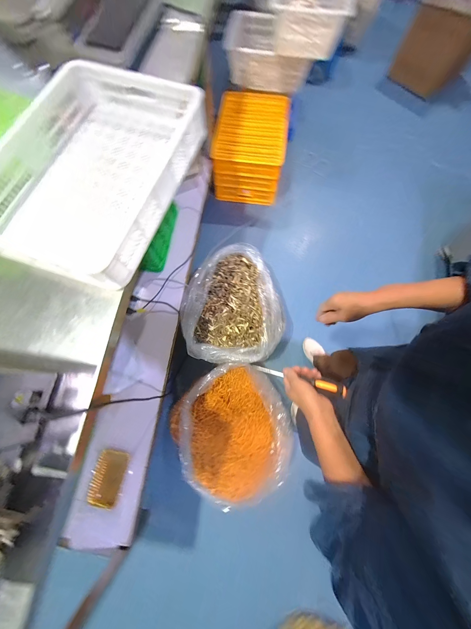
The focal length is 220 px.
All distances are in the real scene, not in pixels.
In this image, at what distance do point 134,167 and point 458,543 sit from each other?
2.831 feet

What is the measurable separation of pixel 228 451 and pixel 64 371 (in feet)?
2.379

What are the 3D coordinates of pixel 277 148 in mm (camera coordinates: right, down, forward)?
(239, -956, 1240)

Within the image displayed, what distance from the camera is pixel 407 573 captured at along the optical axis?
15.6 centimetres

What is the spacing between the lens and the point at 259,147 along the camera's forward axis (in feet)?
4.028

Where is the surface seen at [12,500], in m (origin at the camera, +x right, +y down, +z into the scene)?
(-0.409, 0.342, 0.396)

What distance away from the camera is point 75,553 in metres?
0.801

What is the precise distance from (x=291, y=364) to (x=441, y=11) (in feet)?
7.995

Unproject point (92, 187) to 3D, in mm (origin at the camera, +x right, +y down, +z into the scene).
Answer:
(-402, -356, 604)

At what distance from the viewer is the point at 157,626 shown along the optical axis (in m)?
1.005

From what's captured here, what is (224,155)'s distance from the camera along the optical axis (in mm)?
1198

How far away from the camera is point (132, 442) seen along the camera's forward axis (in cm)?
91.1

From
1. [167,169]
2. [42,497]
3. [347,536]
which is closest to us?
[347,536]

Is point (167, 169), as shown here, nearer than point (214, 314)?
Yes

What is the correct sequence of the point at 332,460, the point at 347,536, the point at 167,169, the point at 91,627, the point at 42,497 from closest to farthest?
the point at 347,536 → the point at 332,460 → the point at 42,497 → the point at 167,169 → the point at 91,627

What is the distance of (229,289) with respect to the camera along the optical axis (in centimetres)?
104.1

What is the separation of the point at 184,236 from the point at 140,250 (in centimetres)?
68.4

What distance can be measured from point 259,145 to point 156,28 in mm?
611

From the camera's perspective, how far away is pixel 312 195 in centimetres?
163.5

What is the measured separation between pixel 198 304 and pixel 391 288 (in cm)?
75.4

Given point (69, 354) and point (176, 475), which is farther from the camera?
point (176, 475)

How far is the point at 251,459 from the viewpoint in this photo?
0.895 meters

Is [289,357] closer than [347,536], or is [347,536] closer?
[347,536]
